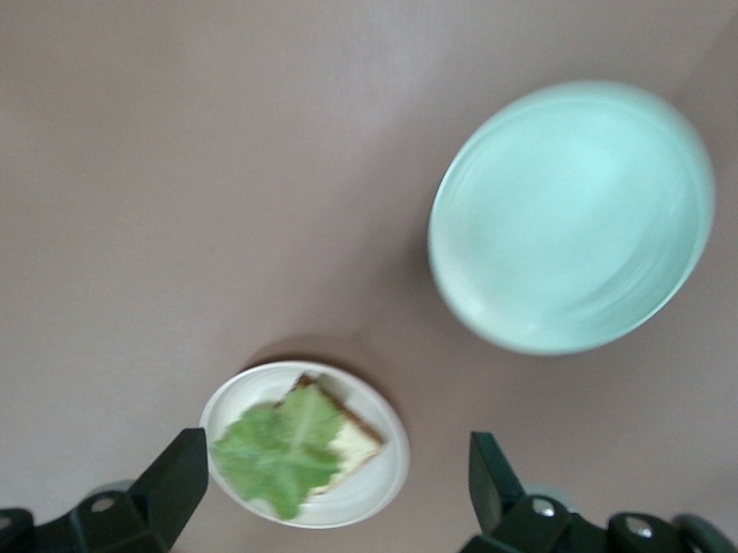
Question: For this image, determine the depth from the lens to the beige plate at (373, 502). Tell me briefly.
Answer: Roughly 44.4 cm.

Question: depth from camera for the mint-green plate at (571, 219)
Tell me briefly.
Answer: Roughly 34.4 cm.

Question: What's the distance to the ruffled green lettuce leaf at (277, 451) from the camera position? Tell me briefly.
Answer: Approximately 42.8 cm.

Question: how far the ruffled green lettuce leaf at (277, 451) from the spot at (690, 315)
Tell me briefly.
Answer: 38.5 cm

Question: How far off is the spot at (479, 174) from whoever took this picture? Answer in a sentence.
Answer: I'd say 33.5 cm.

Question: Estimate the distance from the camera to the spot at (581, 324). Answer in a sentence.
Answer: The camera is 36.5 cm from the spot at (581, 324).

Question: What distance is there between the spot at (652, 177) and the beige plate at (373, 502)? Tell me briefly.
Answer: Roughly 38.1 cm in a straight line.

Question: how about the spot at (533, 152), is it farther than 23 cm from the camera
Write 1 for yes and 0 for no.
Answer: 1

